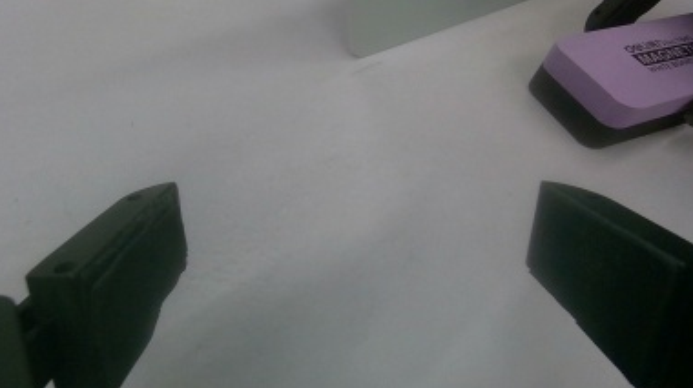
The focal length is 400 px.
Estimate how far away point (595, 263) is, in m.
0.075
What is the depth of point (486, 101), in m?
0.199
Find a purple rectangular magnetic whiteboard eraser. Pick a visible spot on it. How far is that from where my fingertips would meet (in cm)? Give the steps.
Where the fingertips would meet: at (351, 201), depth: about 11.4 cm
Purple rectangular magnetic whiteboard eraser: at (617, 84), depth: about 17.0 cm
Ahead = object depth - fingertip depth = 17.0 - 11.4 = 5.6 cm
Right of the fingertips: about 12.1 cm
Down from the fingertips: about -4.7 cm
Distance = sqrt(ahead^2 + right^2 + down^2) = sqrt(5.6^2 + 12.1^2 + (-4.7)^2) = 14.1 cm
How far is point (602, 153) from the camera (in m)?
0.186
